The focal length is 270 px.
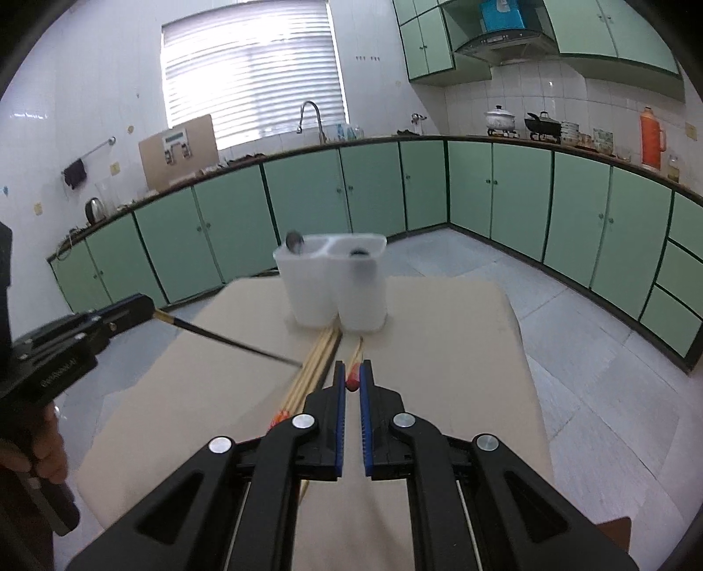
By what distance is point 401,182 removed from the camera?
1.773 metres

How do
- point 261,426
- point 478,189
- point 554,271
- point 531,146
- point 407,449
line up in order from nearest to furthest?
point 407,449 → point 261,426 → point 531,146 → point 554,271 → point 478,189

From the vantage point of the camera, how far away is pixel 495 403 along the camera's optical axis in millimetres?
249

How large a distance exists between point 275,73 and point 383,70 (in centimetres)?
95.0

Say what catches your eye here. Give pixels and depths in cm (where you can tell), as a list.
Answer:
- black chopstick (238, 345)
- beige table (439, 334): 36.2 cm

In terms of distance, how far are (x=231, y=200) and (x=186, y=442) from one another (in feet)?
4.899

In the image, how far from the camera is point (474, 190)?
5.535 ft

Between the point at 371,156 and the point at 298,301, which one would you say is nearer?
the point at 298,301

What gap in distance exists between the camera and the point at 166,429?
0.261m

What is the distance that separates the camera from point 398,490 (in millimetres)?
193

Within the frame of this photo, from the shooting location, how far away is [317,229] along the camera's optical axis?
1704mm

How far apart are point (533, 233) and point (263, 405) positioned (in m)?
1.682

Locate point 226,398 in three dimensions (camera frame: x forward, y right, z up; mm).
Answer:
(307, -161, -129)

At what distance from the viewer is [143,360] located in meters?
1.156

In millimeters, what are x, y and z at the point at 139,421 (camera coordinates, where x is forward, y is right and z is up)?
(270, -307, -176)

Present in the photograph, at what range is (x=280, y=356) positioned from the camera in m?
0.367

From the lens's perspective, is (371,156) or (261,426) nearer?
(261,426)

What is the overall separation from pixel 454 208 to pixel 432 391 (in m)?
2.026
